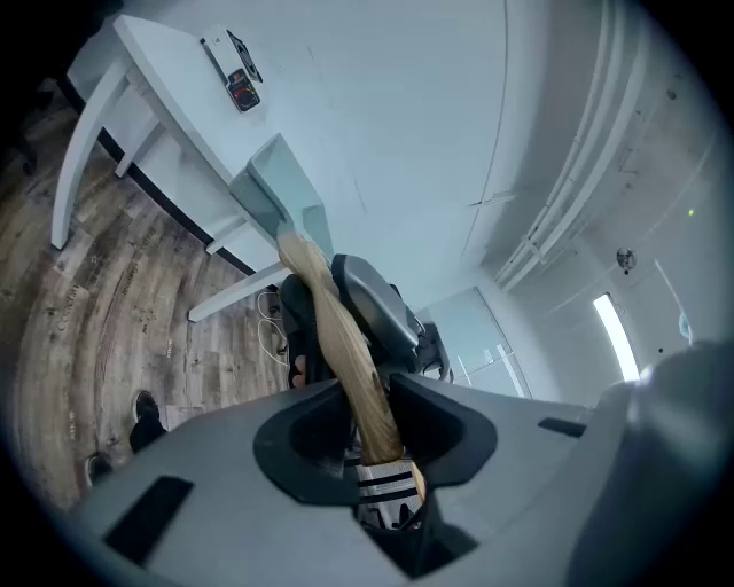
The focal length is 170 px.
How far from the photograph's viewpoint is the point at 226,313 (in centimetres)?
99.4

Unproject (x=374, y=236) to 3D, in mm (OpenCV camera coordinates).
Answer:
(52, -476, 1400)

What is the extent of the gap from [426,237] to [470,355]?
178.2 cm

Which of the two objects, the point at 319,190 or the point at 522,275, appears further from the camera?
the point at 522,275

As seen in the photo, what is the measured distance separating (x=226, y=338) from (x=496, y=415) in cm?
131.5

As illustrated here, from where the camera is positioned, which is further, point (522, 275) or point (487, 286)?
point (487, 286)

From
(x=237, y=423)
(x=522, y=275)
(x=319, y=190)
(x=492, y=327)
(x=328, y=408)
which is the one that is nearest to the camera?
(x=237, y=423)

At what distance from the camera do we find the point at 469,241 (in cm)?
188.1

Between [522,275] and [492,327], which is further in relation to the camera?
[492,327]

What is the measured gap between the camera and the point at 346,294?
0.288 ft

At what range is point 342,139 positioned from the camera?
28.38 inches

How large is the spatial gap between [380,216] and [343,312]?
128.5cm

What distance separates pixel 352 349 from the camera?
3.85 inches

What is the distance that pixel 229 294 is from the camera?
25.70 inches

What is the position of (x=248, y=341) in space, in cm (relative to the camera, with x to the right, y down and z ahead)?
(-86.5, 34.3, 108.5)

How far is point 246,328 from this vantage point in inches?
43.83

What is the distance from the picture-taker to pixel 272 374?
45.52 inches

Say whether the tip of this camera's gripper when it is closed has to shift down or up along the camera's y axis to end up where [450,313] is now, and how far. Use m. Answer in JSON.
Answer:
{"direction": "down", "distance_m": 0.245}

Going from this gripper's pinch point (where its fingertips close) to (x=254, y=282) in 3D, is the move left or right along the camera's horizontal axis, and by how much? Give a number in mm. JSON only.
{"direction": "left", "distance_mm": 476}

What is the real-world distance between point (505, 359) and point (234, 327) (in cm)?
313.3

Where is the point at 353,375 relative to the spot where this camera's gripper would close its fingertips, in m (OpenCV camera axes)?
(-0.016, -0.006, -0.016)

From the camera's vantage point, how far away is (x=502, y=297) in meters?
2.29

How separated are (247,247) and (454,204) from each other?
1.73 meters

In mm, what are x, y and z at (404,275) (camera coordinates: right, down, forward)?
(440, -220, 2076)

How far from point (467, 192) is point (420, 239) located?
0.60m

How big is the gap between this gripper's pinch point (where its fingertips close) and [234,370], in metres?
1.20

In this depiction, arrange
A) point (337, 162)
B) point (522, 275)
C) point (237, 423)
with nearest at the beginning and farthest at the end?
point (237, 423) < point (337, 162) < point (522, 275)
